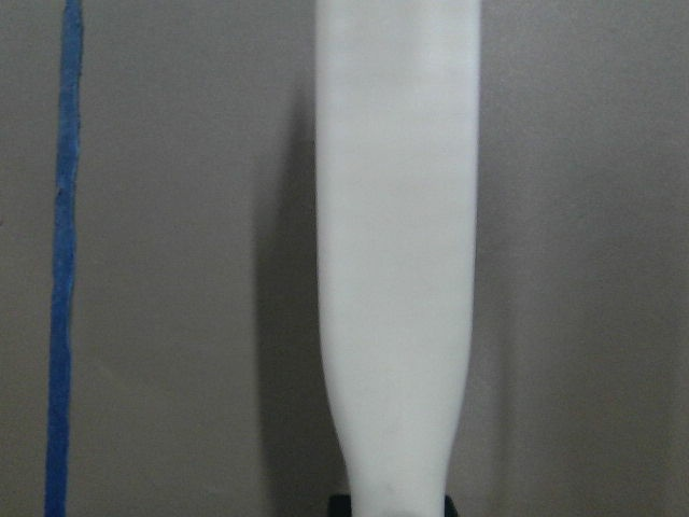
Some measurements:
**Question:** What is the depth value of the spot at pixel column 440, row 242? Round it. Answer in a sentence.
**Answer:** The spot at pixel column 440, row 242 sits 12cm from the camera.

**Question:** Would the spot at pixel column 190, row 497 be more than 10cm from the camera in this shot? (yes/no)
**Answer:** Yes

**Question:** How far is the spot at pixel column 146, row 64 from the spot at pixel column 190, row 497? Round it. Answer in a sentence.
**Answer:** A straight line from the spot at pixel column 146, row 64 to the spot at pixel column 190, row 497 would be 19cm long.

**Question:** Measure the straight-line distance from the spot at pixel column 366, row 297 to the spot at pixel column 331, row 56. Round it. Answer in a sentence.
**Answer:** As the crow flies, the spot at pixel column 366, row 297 to the spot at pixel column 331, row 56 is 6cm.

